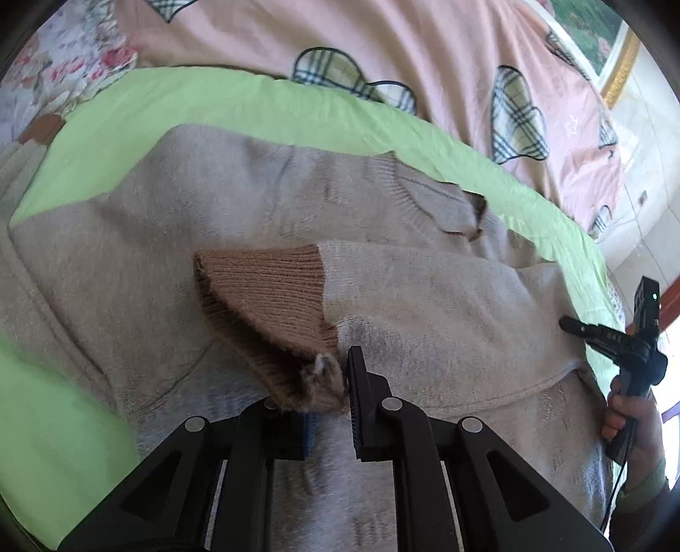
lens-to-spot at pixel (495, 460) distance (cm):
5.2
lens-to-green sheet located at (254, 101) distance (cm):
22.7
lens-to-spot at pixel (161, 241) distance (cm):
11.4
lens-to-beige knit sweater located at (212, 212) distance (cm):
12.6
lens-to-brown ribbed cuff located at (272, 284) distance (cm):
13.2
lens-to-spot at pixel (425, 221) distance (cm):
22.3
